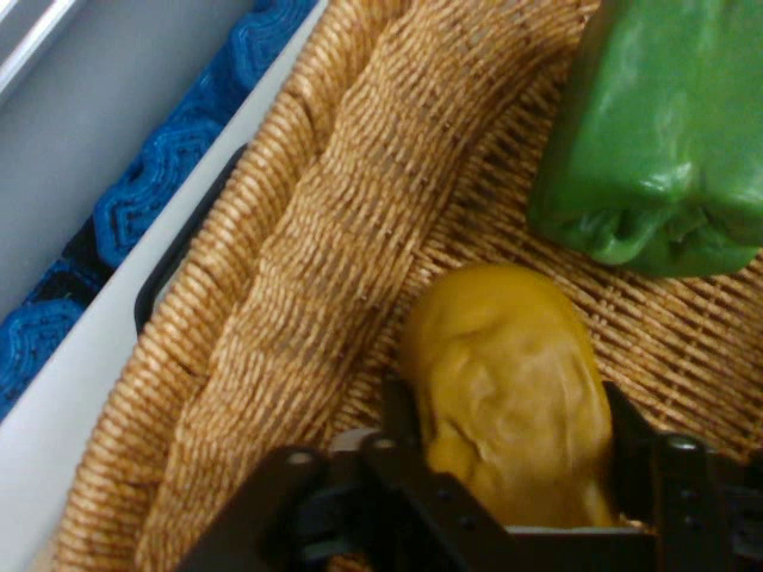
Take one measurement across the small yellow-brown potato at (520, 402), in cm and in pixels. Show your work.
Physical span ≈ 4.1 cm
Edges: (420, 430), (601, 381)
Apparent span = √((601 - 420)² + (430 - 381)²) = 188 px
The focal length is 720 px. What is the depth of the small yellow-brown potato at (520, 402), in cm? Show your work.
Distance = focal length × physical span / apparent span = 720 × 4.1 / 188 = 15.7 cm
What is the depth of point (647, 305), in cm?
23.6
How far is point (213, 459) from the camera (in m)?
0.193
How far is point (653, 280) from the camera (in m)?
0.238
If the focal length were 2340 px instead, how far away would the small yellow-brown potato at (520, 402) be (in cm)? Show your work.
Distance = focal length × physical span / apparent span = 2340 × 4.1 / 188 = 51.0 cm
